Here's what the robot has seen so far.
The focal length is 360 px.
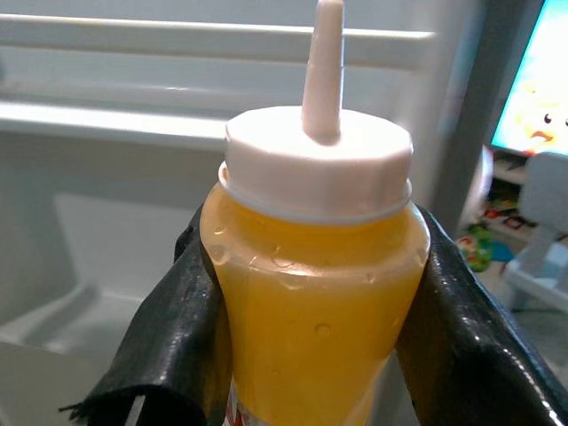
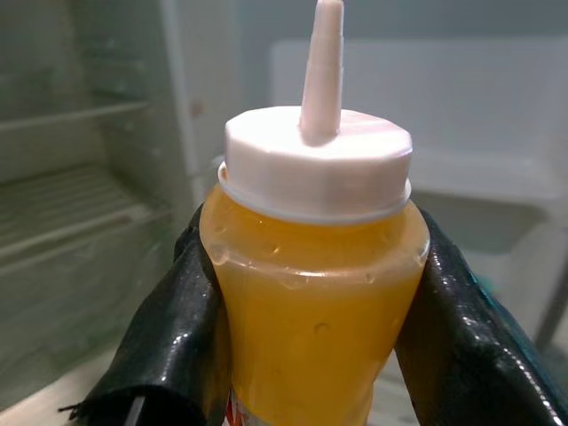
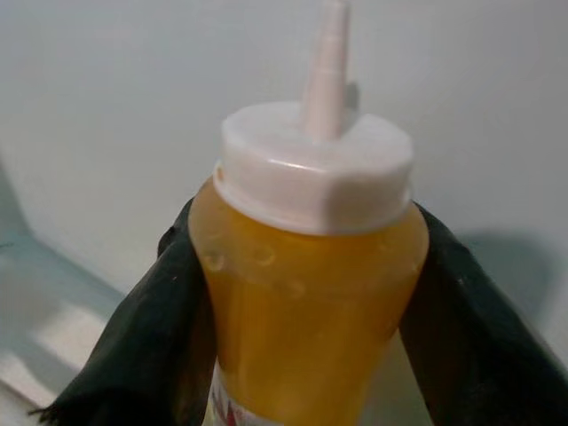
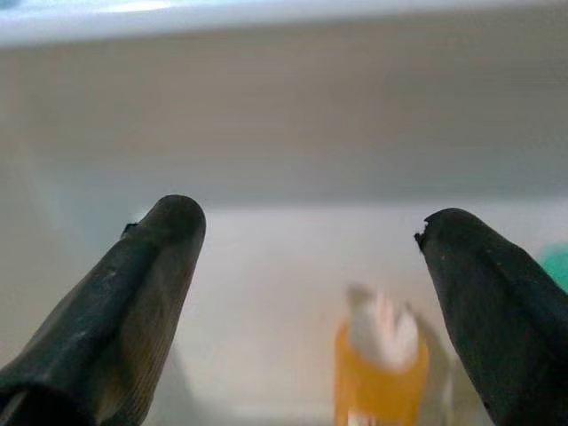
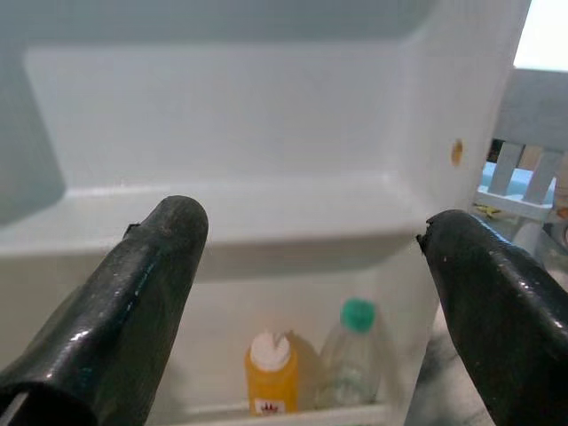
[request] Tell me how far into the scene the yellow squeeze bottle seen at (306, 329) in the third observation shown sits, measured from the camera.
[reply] Approx. 6.2 cm
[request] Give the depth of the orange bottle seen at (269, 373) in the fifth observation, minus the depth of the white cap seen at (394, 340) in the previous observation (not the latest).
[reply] 17.1 cm
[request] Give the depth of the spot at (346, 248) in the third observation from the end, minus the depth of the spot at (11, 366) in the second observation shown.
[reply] -44.3 cm
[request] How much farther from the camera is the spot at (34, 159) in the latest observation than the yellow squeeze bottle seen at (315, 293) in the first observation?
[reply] 19.7 cm
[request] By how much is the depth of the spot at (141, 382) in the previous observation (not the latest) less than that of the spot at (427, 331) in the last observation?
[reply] 21.1 cm
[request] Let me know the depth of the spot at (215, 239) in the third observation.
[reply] Approx. 6.4 cm
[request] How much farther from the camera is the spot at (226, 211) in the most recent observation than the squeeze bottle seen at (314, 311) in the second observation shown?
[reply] 19.3 cm
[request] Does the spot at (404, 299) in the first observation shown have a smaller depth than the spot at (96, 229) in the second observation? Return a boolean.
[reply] True
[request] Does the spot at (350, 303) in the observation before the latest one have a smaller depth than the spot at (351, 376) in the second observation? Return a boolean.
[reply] False
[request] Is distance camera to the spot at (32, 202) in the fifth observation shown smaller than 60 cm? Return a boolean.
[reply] True
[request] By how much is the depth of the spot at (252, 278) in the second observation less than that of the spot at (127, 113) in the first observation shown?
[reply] 15.2 cm
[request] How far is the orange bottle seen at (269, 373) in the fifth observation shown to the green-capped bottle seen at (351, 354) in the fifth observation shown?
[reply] Approx. 8.1 cm
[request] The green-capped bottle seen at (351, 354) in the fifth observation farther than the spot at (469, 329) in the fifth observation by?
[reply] Approx. 27.1 cm
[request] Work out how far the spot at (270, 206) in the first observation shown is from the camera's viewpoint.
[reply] Approx. 5.9 cm
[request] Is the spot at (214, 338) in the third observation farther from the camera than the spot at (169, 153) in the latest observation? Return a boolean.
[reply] False
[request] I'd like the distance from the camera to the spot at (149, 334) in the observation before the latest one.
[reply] Approx. 6.5 cm
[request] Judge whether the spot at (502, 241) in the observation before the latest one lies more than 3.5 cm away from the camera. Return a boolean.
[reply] True
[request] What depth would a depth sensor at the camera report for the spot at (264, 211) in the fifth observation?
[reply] Approx. 25.3 cm
